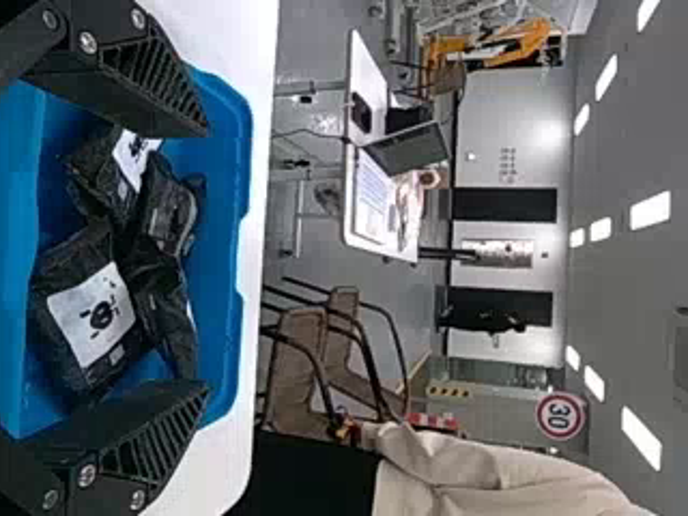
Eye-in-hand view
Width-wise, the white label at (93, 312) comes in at 5.6 cm.
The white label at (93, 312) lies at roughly 36.8 cm from the camera.
